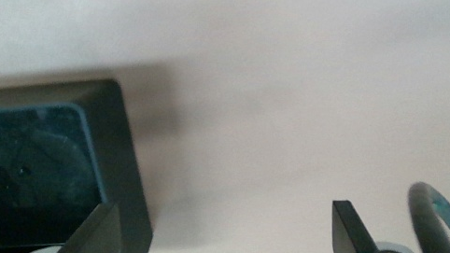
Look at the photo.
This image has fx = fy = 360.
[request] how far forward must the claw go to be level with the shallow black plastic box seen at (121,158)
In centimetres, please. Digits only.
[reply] 21.6
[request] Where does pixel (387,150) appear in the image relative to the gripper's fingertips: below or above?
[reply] above
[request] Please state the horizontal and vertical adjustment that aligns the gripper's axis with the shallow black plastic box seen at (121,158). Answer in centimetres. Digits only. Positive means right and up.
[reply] [-12.3, -5.4]
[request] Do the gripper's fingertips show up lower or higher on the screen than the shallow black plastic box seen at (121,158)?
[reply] lower
